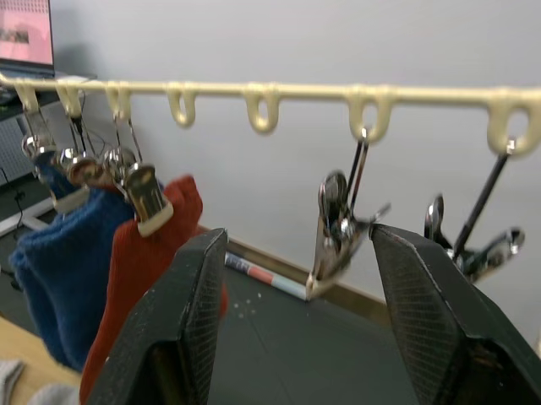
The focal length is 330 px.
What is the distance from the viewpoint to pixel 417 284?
0.245 feet

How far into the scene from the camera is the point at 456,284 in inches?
2.68

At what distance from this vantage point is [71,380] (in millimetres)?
285

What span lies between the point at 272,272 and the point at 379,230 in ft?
3.792

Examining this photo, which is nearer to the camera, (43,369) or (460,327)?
(460,327)

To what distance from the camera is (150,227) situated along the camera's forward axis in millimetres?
176

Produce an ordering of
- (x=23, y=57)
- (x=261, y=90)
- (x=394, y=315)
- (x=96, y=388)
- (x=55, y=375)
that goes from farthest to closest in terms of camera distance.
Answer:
(x=23, y=57), (x=55, y=375), (x=261, y=90), (x=394, y=315), (x=96, y=388)

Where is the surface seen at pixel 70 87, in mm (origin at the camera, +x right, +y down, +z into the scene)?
(-113, -64, 184)

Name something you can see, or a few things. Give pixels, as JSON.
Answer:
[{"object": "free metal clip", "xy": [338, 232]}]

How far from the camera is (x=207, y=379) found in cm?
7.4

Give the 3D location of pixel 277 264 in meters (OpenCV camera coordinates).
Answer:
(0.026, 0.235, 1.219)

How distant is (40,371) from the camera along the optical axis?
0.290 m

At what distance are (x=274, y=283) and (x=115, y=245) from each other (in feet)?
3.519

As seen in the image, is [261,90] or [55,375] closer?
[261,90]

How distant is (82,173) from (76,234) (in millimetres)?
43

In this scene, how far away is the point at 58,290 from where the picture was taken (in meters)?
0.195

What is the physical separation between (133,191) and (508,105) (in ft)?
0.542

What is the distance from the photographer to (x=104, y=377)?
0.188ft
